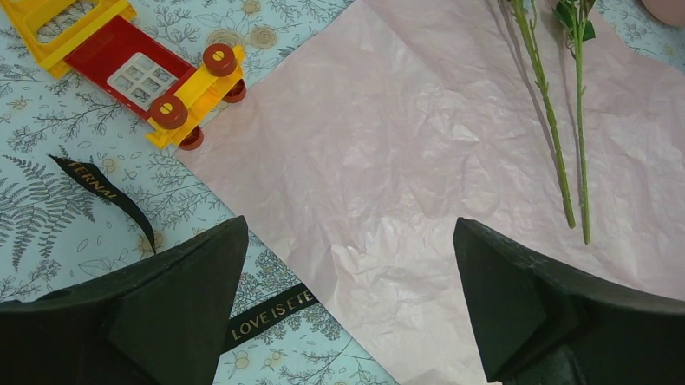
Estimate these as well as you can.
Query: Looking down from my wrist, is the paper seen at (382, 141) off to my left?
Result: Nope
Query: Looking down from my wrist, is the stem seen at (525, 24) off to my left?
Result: Nope
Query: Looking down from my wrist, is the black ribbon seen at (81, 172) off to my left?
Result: Yep
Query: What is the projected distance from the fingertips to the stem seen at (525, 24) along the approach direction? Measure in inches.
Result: ~14.0 inches
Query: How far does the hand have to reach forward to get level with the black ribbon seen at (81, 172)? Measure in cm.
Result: ~13.3 centimeters
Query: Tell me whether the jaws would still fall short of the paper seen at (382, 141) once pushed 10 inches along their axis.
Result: Nope
